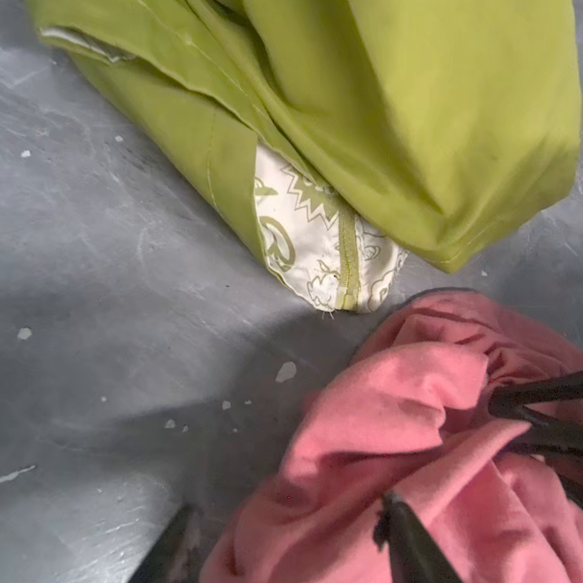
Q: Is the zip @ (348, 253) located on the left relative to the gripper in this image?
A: nope
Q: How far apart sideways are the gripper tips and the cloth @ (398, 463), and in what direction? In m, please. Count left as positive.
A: -0.040
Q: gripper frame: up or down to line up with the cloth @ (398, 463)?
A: down
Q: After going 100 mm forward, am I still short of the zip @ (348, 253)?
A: yep
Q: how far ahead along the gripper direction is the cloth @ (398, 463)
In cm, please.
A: 5.1
